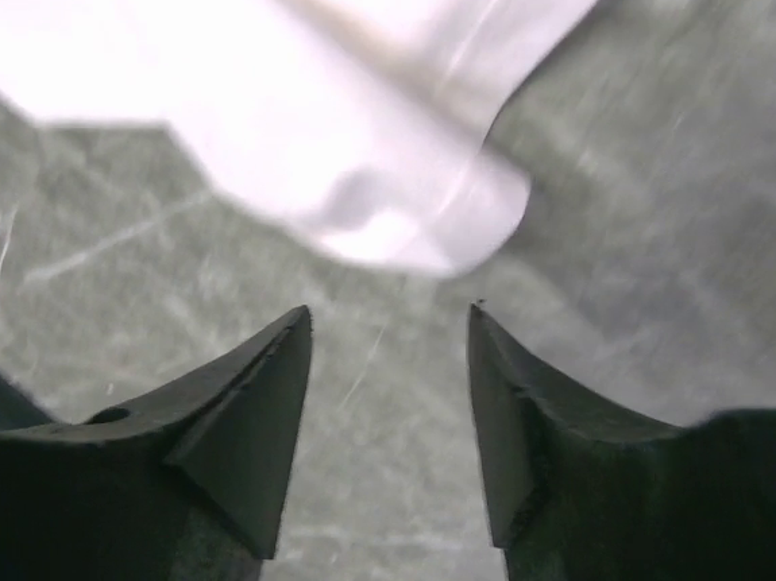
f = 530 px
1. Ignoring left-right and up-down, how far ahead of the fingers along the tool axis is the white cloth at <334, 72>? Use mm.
Looks like 85 mm.
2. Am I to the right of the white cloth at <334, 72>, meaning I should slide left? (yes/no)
Yes
